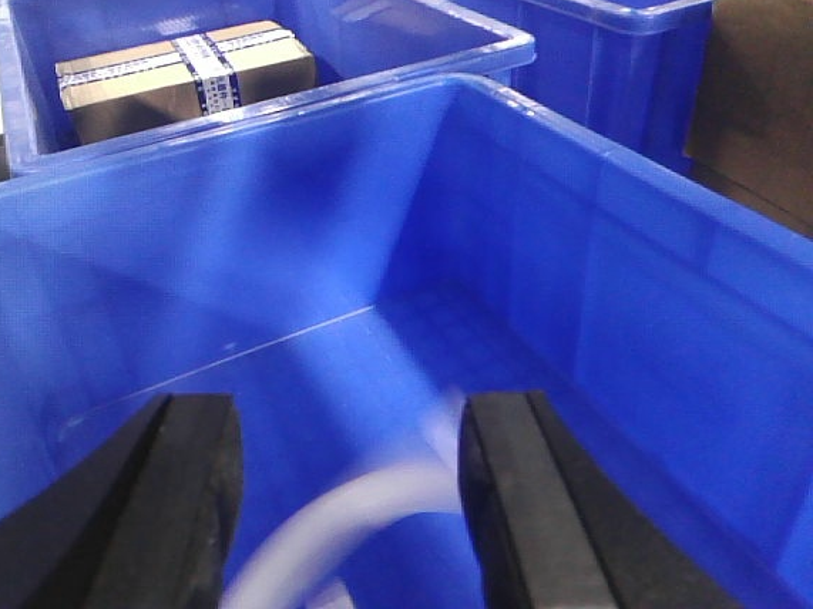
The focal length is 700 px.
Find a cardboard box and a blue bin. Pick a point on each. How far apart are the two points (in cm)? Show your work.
Cardboard box: at (160, 83), depth ≈ 74.1 cm
Blue bin: at (365, 24), depth ≈ 70.5 cm
Difference across the image ≈ 22.1 cm
Depth difference = 74.1 − 70.5 = 3.6 cm
Straight-line distance = √(difference across the image² + depth difference²) = √(22.1² + 3.6²) = 22.4 cm
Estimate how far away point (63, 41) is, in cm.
82.4
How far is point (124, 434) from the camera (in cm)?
9.7
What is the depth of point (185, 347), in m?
0.464
